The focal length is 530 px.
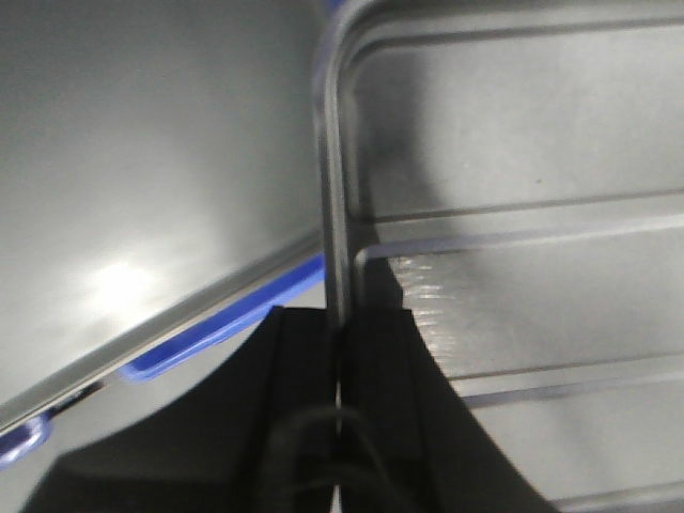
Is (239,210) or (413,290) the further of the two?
(239,210)

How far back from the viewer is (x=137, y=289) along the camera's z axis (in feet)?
0.869

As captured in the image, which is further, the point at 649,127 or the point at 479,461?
the point at 649,127

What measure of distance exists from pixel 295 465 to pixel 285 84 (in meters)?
0.220

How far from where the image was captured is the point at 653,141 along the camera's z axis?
0.130 meters

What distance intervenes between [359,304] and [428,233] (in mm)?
26

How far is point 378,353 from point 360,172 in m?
0.048

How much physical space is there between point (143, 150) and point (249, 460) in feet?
0.776

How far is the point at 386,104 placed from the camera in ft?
0.394

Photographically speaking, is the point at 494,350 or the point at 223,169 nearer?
the point at 494,350

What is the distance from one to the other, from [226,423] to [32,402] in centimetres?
25.0

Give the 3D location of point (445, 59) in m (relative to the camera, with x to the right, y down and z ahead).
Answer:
(0.026, -0.039, 0.118)

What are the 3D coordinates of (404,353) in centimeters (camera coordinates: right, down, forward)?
(1.3, 2.1, 9.3)

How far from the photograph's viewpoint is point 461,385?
14.8cm

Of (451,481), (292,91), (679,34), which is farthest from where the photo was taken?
(292,91)

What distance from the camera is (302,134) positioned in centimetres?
27.6

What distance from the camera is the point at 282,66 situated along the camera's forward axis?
0.263 metres

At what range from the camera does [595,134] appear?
5.09 inches

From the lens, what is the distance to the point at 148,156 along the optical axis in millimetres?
274

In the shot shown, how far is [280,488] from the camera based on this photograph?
7.1 centimetres

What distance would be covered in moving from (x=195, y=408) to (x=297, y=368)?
2.2 cm

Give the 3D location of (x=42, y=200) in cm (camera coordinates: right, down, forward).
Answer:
(-14.1, -1.6, 26.0)

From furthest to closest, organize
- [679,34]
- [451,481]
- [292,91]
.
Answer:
[292,91]
[679,34]
[451,481]
